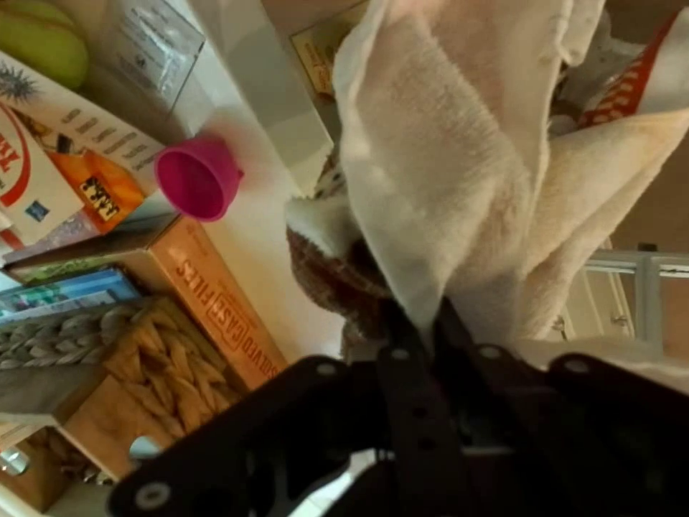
The photo places the surface at x=394, y=469 at a depth of 8.4 cm.
Of the surface at x=72, y=261 and the surface at x=174, y=72, the camera is farther from the surface at x=72, y=261.
The distance from the camera to the surface at x=32, y=339 minus the distance to the surface at x=319, y=154 comes out to 7.8 cm.
The surface at x=72, y=148 has a depth from the camera of 38.5 cm.
The surface at x=117, y=462 lies at roughly 35.0 cm from the camera.
